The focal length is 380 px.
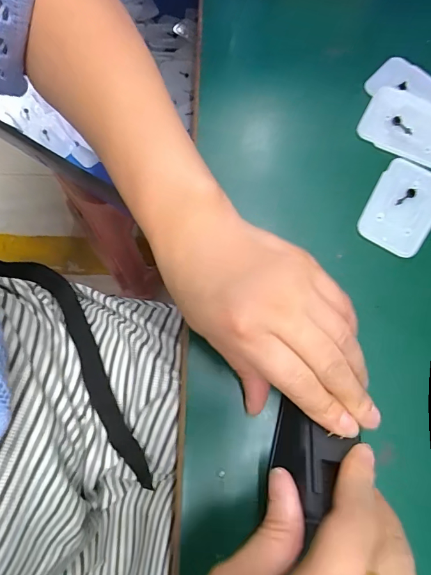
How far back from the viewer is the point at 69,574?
1.146ft

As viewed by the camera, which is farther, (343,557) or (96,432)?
(96,432)

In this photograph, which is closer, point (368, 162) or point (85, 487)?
point (368, 162)

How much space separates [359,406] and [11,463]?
0.227 m

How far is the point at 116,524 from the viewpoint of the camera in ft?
1.351

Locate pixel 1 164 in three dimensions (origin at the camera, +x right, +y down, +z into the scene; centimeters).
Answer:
(-60.9, -35.0, 109.3)

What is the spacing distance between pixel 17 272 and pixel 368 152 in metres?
0.310

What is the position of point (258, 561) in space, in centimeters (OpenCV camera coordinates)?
(1.8, 11.4, 15.8)

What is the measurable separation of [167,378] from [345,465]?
0.548ft

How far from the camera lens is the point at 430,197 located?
0.263m

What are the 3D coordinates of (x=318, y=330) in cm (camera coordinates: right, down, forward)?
(5.0, 2.1, 18.5)

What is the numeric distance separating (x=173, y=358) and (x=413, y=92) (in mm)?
278

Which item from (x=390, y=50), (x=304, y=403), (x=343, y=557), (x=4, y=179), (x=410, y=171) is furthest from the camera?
(x=4, y=179)

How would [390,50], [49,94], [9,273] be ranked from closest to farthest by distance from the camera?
[49,94], [390,50], [9,273]

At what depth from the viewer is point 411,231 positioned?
0.256 metres

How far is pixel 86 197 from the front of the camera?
61.5 centimetres

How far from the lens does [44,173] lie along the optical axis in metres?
1.117

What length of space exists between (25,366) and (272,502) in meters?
0.208

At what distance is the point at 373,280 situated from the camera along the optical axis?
9.83 inches

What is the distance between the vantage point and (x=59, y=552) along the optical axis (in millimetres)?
296

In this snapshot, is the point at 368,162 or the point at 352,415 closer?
the point at 352,415

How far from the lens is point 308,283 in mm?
192

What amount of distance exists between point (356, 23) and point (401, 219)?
21.4 cm
